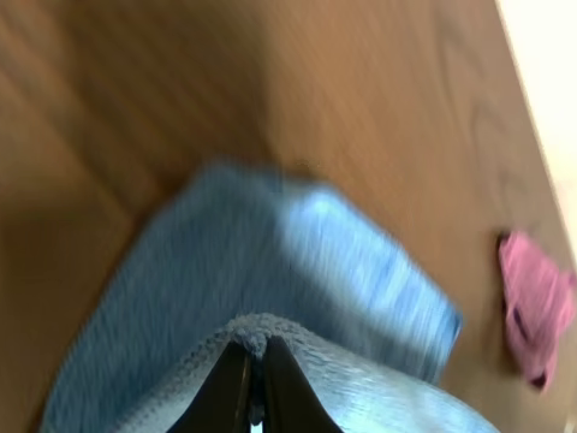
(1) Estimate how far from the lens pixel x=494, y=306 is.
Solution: around 48.7 cm
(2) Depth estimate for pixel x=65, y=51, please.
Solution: around 12.9 cm
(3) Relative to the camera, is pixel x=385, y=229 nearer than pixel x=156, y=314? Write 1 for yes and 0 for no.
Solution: 0
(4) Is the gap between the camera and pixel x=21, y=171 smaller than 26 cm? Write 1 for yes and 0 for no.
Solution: 1
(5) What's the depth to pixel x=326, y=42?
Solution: around 22.5 cm
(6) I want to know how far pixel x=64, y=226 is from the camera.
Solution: around 13.5 cm
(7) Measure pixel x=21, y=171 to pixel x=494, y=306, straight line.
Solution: around 51.0 cm
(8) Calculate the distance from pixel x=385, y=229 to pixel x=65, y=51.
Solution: around 23.0 cm
